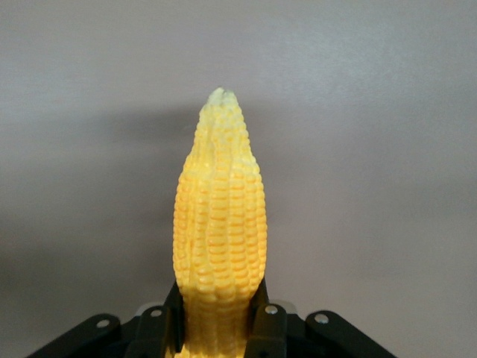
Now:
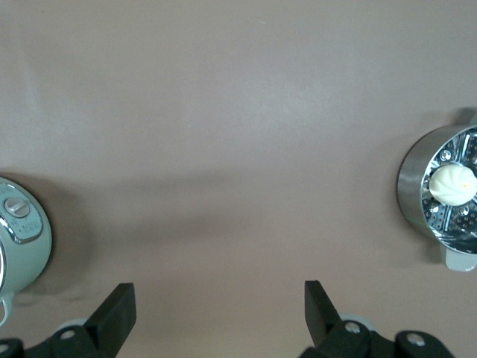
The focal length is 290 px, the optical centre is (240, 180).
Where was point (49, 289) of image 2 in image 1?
out of view
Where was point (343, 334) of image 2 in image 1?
on the gripper
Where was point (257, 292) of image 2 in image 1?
out of view
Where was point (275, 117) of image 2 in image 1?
[355, 121]
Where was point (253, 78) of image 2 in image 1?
[319, 37]
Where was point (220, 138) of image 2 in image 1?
hidden
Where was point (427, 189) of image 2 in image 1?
out of view
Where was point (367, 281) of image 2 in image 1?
out of view
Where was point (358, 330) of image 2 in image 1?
on the gripper
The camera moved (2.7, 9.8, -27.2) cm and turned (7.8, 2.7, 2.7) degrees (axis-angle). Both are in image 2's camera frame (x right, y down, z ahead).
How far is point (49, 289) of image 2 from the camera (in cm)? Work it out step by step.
Same point in image 1: out of view, so can't triangulate
Depth by eye ≈ 61.5 cm
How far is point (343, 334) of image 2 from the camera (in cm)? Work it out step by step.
Same point in image 1: it moves with the camera, so can't triangulate
Depth by eye ≈ 10.1 cm
